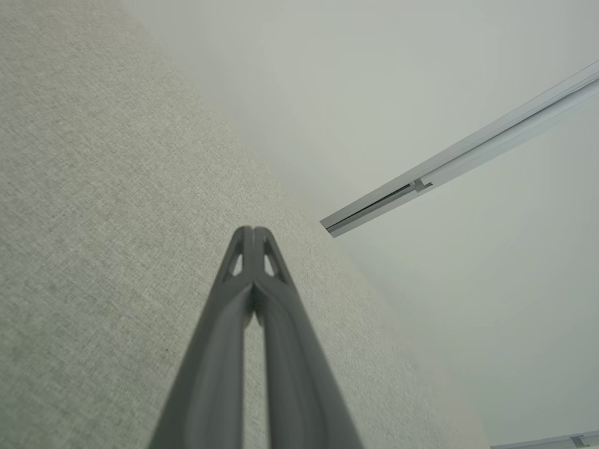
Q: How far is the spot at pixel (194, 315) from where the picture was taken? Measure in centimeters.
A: Estimated at 18.3 cm.
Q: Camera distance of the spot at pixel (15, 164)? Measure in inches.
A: That's 5.4 in.
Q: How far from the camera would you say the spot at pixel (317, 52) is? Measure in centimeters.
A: The spot at pixel (317, 52) sits about 59.4 cm away.
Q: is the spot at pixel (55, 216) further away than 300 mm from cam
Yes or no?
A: No
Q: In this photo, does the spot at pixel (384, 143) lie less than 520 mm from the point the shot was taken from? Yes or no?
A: No
